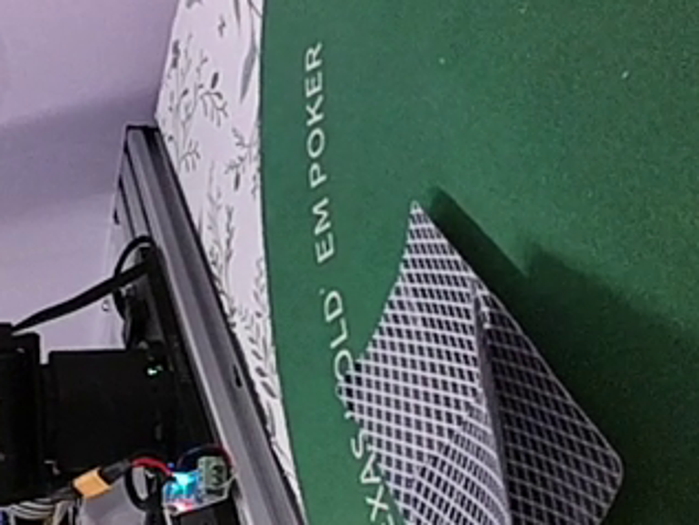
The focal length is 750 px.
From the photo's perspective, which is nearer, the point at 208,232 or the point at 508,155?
the point at 508,155

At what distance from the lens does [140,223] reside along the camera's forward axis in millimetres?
464

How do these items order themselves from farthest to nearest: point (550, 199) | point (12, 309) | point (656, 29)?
point (12, 309) > point (550, 199) > point (656, 29)

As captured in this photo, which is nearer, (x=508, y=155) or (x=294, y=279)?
(x=508, y=155)

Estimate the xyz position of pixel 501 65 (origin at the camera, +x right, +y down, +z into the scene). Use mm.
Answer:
(33, -43, 157)

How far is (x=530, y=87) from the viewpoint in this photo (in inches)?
5.88

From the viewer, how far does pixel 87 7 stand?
17.63 inches

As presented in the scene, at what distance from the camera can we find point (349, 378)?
0.662 feet

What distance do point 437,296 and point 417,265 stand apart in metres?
0.013

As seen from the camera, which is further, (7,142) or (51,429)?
(7,142)

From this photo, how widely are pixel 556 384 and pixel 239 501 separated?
203mm

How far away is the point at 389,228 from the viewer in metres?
0.197

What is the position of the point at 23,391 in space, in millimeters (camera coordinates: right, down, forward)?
(-151, 58, 321)

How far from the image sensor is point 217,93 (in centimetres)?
33.6

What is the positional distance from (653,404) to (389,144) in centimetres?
10.5

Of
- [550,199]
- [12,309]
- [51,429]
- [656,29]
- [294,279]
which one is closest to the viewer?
[656,29]

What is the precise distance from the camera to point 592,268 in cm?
13.3

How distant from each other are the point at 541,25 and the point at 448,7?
0.035m

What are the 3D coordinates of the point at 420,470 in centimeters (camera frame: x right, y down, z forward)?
(1.6, 4.5, 16.0)

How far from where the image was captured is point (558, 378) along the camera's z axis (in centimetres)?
14.0

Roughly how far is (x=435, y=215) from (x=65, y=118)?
0.393m

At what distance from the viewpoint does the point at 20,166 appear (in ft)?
1.653

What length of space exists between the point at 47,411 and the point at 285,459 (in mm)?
143
